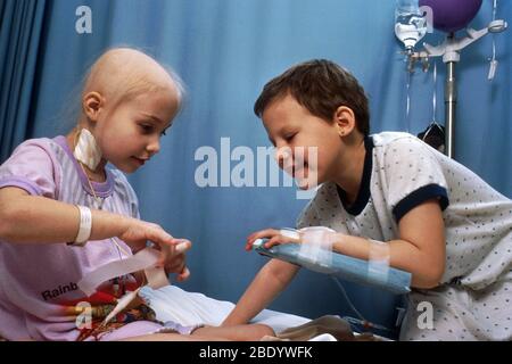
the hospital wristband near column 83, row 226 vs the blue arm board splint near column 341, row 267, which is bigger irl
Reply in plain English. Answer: The blue arm board splint is larger.
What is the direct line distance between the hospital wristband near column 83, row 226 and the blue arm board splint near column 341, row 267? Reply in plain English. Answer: ~36.9 cm
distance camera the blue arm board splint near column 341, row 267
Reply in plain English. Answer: Depth: 100.2 cm.
